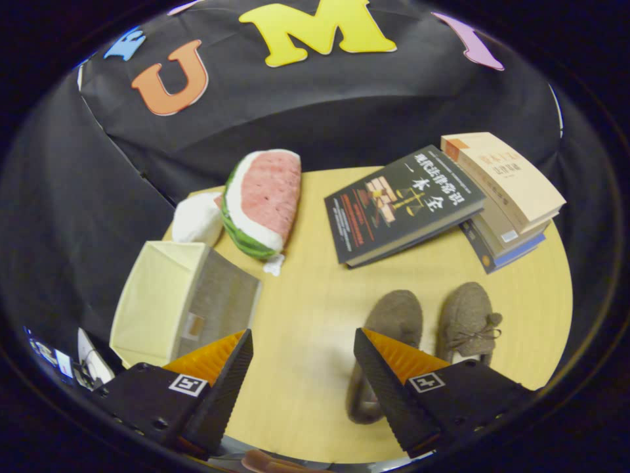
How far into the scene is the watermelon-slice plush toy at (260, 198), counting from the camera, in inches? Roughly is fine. Somewhere near 15in.
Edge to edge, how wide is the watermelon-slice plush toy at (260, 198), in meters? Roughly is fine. roughly 0.15m
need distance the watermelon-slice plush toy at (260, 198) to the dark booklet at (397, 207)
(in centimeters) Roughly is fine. Just about 25cm.
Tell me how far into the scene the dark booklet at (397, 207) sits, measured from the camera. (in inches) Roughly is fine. It's about 13in away.
